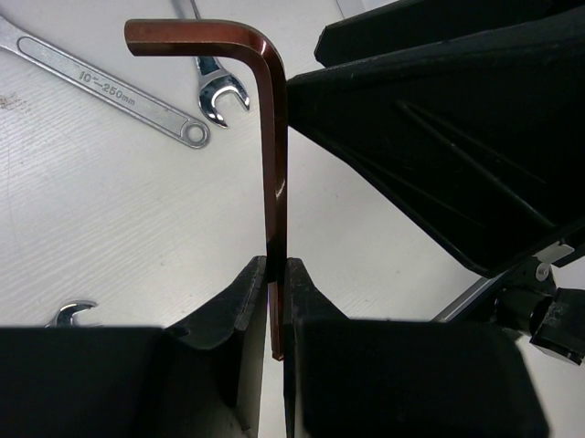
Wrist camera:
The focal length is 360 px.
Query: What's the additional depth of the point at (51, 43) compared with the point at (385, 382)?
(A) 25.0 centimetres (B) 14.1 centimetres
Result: (A) 25.0 centimetres
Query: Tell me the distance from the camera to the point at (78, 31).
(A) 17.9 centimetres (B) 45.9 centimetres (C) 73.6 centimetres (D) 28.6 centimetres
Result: (D) 28.6 centimetres
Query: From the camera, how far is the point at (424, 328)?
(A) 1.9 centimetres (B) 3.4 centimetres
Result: (B) 3.4 centimetres
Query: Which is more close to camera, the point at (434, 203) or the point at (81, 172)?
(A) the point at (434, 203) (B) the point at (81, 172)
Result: (A) the point at (434, 203)
